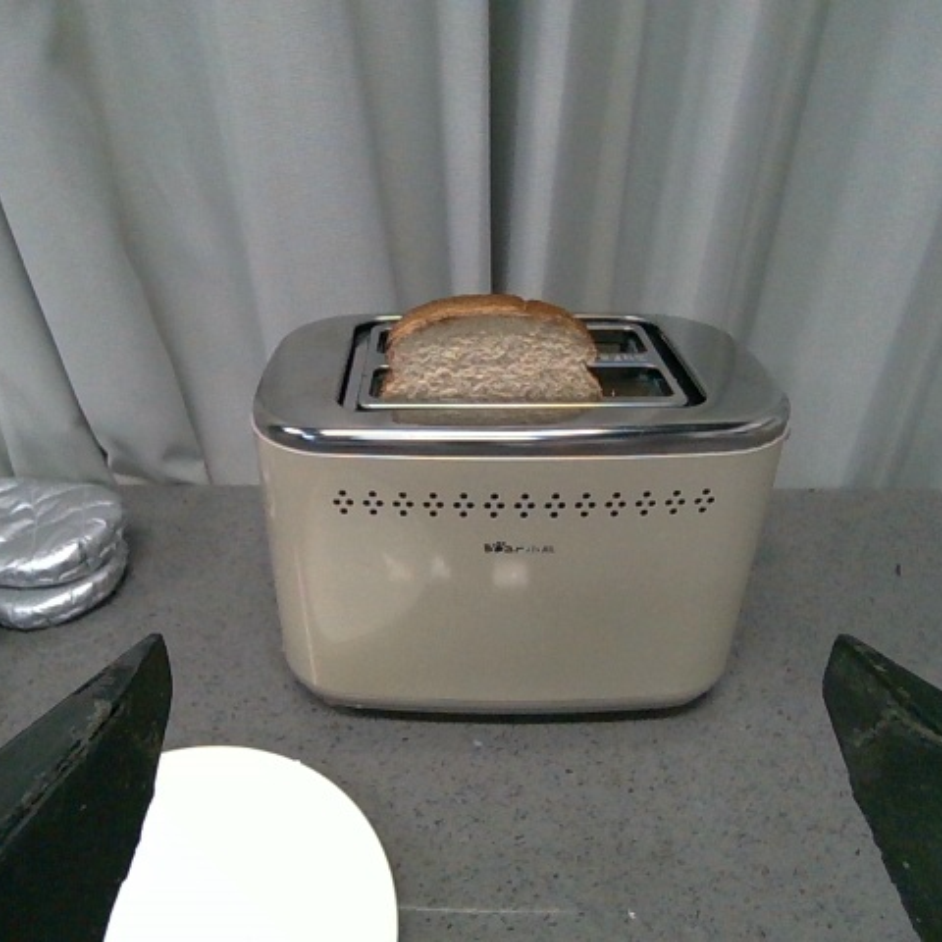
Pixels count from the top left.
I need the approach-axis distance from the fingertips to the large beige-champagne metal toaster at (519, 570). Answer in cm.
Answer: 22.2 cm along the approach axis.
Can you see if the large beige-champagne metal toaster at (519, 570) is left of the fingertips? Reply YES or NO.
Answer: NO
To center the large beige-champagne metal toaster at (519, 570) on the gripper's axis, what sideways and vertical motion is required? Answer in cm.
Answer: The gripper should go 3.9 cm right and 15.1 cm down.
